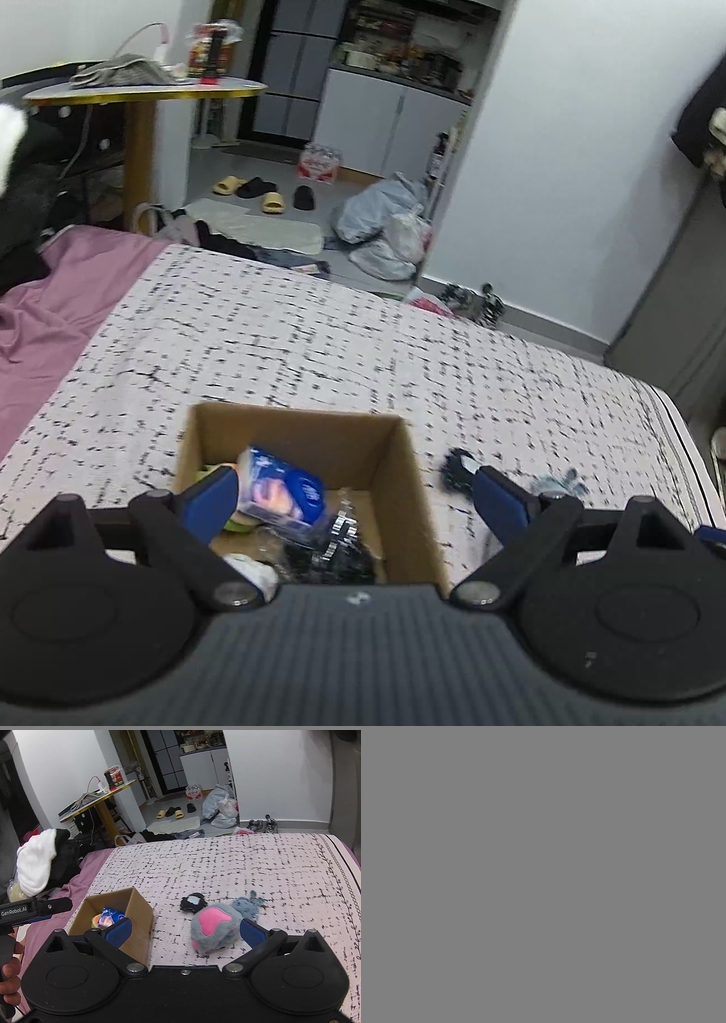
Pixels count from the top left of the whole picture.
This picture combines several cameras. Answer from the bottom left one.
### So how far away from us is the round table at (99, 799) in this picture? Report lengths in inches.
27.9

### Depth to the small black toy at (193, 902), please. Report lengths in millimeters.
360

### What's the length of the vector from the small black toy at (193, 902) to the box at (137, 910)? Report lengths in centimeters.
12.0

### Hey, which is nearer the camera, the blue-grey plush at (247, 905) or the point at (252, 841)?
blue-grey plush at (247, 905)

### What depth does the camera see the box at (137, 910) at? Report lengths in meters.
0.309

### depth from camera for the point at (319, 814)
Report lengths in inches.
42.2

